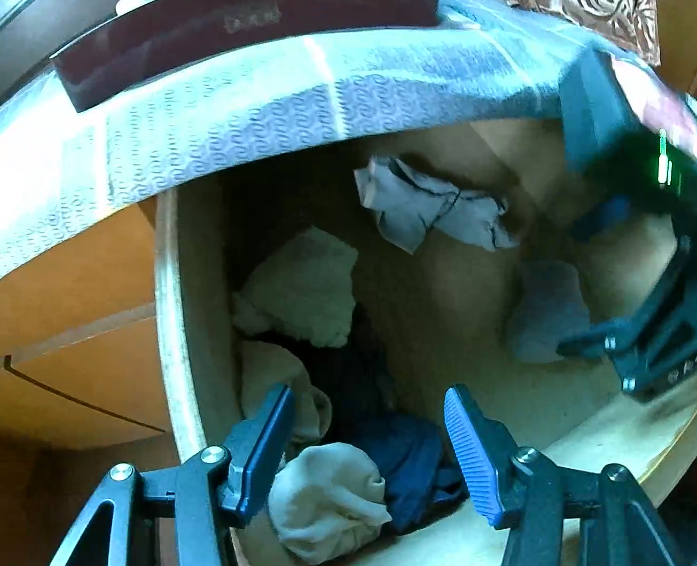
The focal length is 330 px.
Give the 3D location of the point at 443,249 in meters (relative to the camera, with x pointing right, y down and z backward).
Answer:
(0.082, -0.030, -0.278)

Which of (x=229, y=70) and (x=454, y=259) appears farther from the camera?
(x=454, y=259)

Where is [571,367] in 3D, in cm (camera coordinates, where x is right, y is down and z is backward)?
(18.9, 7.0, -22.7)

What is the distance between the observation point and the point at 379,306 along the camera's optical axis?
250mm

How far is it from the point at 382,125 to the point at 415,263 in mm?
153

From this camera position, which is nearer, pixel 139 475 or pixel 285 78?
pixel 139 475

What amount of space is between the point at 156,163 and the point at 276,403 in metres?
0.11

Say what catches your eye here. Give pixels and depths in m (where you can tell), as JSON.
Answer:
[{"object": "crumpled navy garment", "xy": [413, 457]}, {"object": "dark red box", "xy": [248, 20]}, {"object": "blue-grey patterned cloth", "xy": [268, 106], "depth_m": 0.121}, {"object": "balled pale sock", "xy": [328, 501]}, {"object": "cream fluffy towel", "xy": [303, 287]}, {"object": "open wooden drawer", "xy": [164, 314]}]

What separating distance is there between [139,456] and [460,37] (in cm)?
100.1

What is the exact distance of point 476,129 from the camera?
0.35 metres

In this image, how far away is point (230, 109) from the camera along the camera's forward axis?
11.9 centimetres

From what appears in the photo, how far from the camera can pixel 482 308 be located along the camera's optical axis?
251 mm

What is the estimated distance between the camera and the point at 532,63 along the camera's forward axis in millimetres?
143

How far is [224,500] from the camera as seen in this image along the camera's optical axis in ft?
0.21

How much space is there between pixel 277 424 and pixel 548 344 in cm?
22.6

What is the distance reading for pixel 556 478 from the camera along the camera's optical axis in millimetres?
59

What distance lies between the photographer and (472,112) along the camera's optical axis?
139 millimetres
